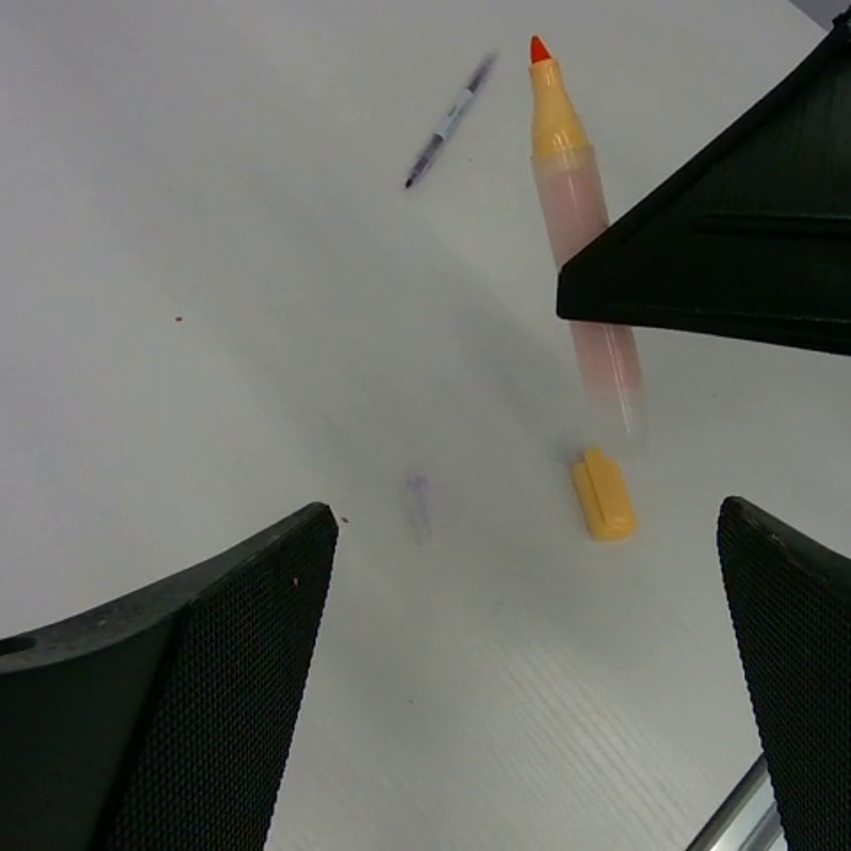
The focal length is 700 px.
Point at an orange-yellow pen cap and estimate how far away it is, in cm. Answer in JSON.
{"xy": [601, 491], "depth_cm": 34.1}
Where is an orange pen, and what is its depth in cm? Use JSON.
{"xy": [566, 176], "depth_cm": 15.8}
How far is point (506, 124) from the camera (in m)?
0.457
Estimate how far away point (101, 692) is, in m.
0.071
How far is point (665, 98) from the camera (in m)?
0.501
